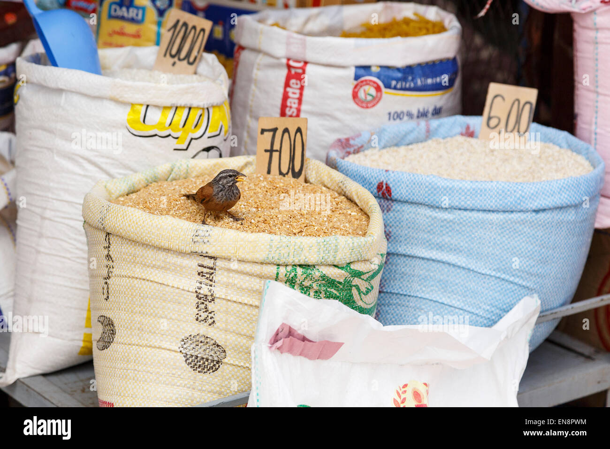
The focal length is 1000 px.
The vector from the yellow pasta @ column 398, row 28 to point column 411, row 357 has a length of 104 cm.
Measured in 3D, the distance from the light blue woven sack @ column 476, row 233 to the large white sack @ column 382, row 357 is 34 cm.
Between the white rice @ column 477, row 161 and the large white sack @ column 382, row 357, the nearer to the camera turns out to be the large white sack.
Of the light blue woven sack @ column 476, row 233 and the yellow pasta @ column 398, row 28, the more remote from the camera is the yellow pasta.
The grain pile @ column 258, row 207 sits 167 cm from the camera.
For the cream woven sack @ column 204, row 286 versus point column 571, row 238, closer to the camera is the cream woven sack @ column 204, row 286.
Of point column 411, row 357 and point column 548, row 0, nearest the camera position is point column 411, row 357.
